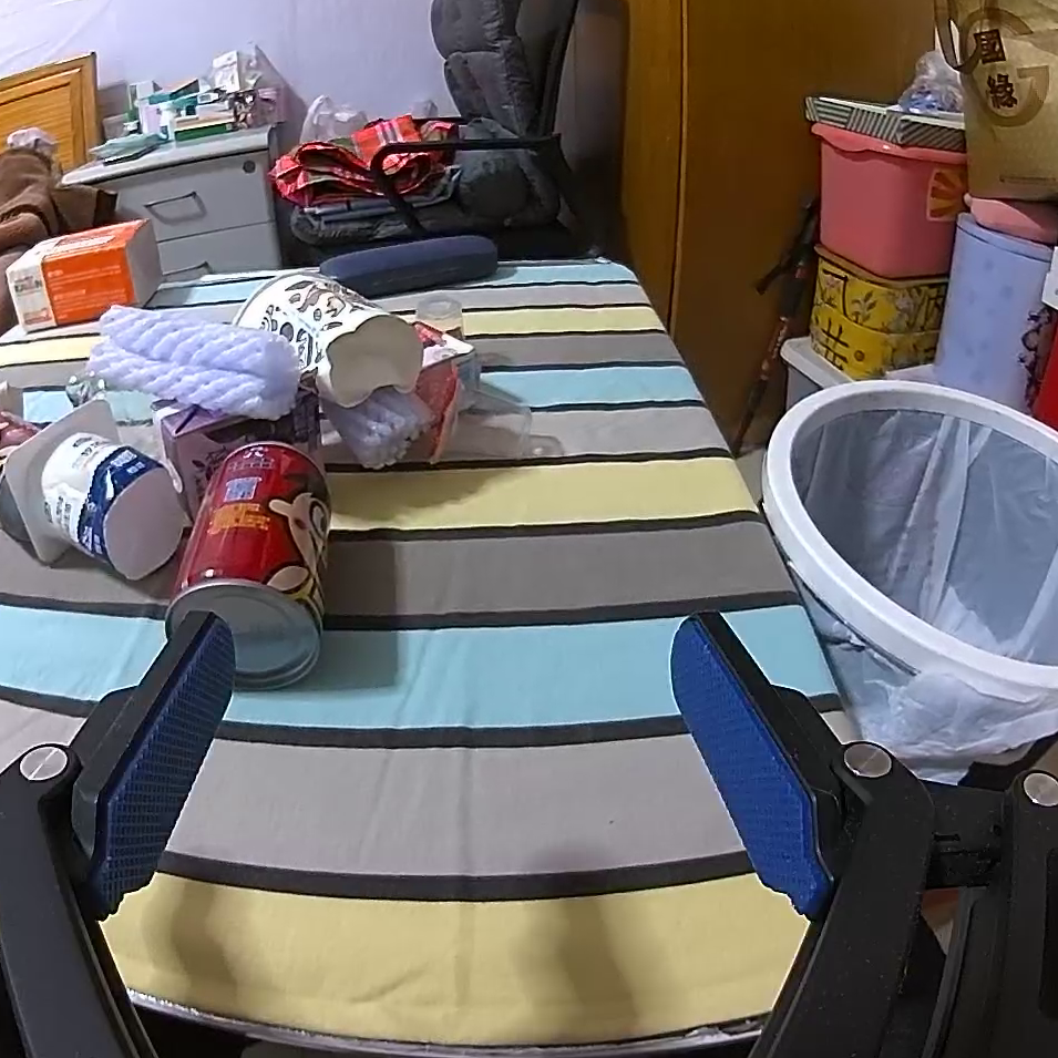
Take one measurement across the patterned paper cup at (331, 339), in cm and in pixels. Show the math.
Physical size ≈ 4.0 cm
Edge pixels: (312, 374), (357, 294)
Size in pixels = sqrt((357 - 312)^2 + (374 - 294)^2) = 92 px
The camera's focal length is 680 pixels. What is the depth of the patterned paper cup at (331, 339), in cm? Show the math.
Depth = focal length * physical size / size in pixels = 680 * 4.0 / 92 = 29.6 cm
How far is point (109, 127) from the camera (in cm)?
137.5
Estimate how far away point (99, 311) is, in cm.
54.1
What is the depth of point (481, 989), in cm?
12.8
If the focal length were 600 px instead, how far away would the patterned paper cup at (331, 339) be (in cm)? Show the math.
Depth = focal length * physical size / size in pixels = 600 * 4.0 / 92 = 26.1 cm
